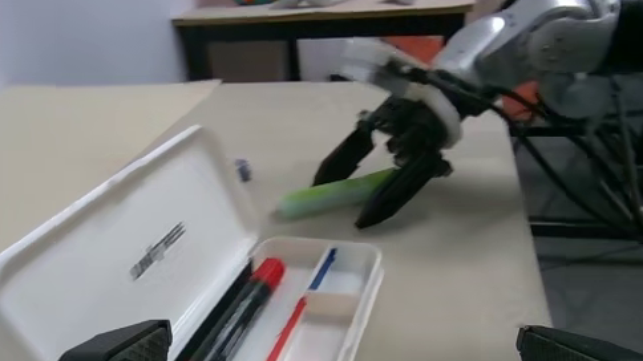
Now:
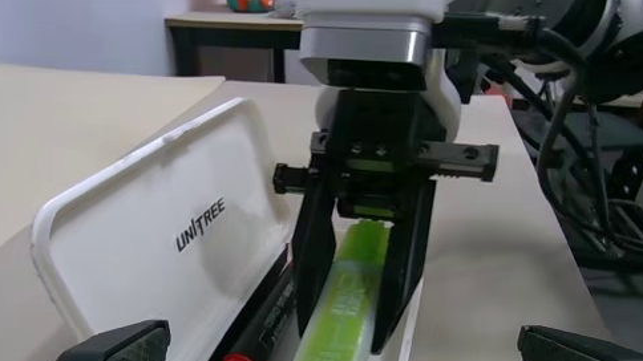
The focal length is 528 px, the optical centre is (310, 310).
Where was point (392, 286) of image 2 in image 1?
moved
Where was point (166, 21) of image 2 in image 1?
[173, 22]
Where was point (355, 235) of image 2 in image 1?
moved
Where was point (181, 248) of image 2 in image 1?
[136, 277]
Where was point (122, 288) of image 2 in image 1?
[76, 320]
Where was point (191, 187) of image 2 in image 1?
[145, 219]
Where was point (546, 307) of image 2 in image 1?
[503, 303]
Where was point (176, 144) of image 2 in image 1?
[125, 182]
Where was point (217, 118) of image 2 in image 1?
[168, 151]
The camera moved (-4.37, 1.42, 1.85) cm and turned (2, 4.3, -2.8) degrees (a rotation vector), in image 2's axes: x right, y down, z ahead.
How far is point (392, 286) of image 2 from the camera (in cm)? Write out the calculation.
In image 1: it moved, so can't triangulate
Estimated depth ≈ 19.8 cm
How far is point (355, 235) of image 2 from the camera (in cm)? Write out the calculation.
In image 1: it moved, so can't triangulate
Estimated depth ≈ 23.7 cm
